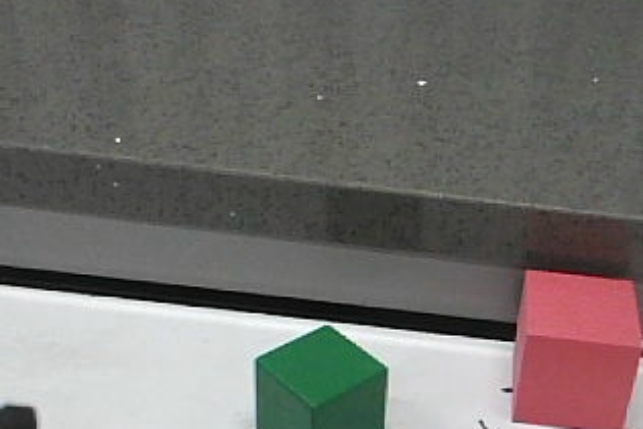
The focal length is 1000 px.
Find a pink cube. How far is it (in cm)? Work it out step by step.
Pixel: (580, 322)
Opposite edges: (569, 425), (586, 278)
Size in the image = √((586 − 569)² + (425 − 278)²) = 148 px
True size ≈ 8.0 cm
Depth = focal length × true size ÷ size in the image = 1000 × 8.0 ÷ 148 = 54.1 cm
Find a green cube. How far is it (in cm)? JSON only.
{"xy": [318, 387], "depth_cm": 47.9}
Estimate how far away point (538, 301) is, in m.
0.530
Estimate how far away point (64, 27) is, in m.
0.711
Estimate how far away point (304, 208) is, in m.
0.565
